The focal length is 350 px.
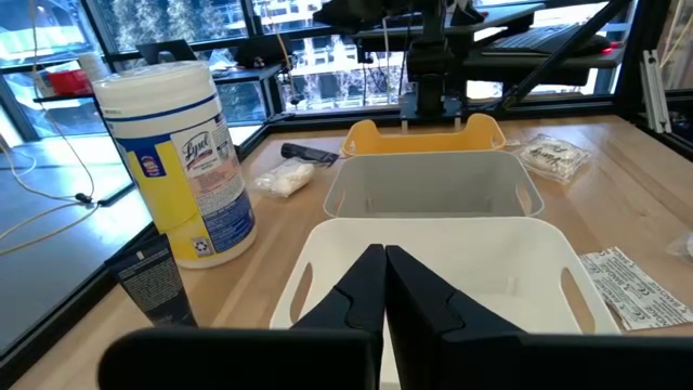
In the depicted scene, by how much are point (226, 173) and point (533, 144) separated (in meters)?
0.459

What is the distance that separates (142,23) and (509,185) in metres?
4.050

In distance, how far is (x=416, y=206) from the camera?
1.419 feet

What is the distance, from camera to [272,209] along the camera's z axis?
505mm

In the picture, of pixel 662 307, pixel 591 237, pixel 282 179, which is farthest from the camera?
pixel 282 179

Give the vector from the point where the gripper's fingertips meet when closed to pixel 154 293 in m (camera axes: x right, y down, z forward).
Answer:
(-0.170, 0.058, 0.176)

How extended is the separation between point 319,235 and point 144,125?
0.622ft

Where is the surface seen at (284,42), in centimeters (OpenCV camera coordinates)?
(-43.9, -104.4, 234.2)

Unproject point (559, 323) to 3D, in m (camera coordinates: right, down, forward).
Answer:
(0.151, 0.090, 0.251)

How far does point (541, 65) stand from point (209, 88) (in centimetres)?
60.6

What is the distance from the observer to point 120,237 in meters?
2.121

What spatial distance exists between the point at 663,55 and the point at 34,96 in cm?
305.6

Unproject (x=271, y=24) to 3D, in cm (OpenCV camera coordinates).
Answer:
(-71.8, -159.5, 319.4)

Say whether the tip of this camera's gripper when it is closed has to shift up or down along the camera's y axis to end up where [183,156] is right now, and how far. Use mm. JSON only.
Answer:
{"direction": "up", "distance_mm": 60}

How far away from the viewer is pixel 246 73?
6.739 feet

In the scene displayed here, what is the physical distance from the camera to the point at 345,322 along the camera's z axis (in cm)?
6.0

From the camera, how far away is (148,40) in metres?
3.418

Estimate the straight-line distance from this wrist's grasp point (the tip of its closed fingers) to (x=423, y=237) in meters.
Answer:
0.189

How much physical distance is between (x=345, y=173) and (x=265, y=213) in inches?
6.13

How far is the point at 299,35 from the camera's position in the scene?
3183mm

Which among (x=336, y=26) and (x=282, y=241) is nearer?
(x=282, y=241)

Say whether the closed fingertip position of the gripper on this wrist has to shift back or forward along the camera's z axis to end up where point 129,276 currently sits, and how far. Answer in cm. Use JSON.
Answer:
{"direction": "forward", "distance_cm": 16.2}

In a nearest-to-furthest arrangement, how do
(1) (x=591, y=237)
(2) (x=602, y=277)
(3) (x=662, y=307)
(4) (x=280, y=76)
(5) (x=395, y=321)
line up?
1. (5) (x=395, y=321)
2. (3) (x=662, y=307)
3. (2) (x=602, y=277)
4. (1) (x=591, y=237)
5. (4) (x=280, y=76)

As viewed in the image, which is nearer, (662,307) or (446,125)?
(662,307)

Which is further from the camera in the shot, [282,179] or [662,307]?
[282,179]

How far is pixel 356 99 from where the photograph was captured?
334.4 centimetres

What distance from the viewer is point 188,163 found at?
0.343 m
